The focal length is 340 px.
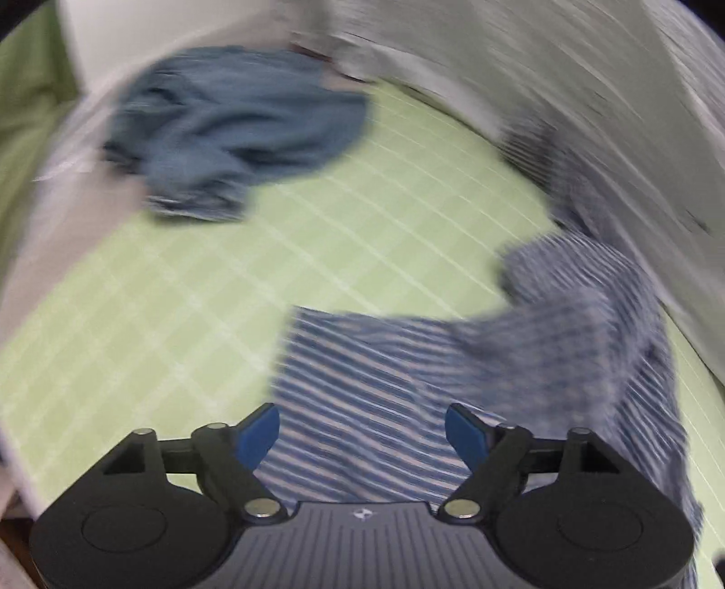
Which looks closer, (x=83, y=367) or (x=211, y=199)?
(x=83, y=367)

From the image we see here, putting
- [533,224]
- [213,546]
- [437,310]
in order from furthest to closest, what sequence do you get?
[533,224], [437,310], [213,546]

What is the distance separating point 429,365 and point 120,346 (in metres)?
0.246

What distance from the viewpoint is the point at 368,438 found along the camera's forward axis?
220 millimetres

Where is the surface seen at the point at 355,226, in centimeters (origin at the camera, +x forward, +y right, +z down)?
(29.6, -0.6, -8.8)

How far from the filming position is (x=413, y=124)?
38.0 cm

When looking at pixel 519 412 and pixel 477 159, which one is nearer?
pixel 519 412

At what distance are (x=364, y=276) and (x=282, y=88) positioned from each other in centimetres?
24.8

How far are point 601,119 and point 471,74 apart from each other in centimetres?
18.9

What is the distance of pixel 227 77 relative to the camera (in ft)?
1.013

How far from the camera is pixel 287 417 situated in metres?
0.221

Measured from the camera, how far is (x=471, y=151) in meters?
0.371

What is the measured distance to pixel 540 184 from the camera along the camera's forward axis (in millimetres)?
366

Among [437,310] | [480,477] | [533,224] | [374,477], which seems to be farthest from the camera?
[533,224]

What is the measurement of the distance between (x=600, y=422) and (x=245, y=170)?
14.97 inches

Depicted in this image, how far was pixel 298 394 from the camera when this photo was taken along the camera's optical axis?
22.8 cm

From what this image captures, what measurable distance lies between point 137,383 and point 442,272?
0.885ft

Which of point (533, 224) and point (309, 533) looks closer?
point (309, 533)

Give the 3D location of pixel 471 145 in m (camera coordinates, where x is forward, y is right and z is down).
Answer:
(0.378, 0.142, -0.232)

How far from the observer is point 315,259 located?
0.909 ft

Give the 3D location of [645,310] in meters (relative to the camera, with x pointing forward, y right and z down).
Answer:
(0.253, 0.287, -0.014)

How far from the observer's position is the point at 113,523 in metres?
0.043

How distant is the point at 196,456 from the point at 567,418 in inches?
9.87
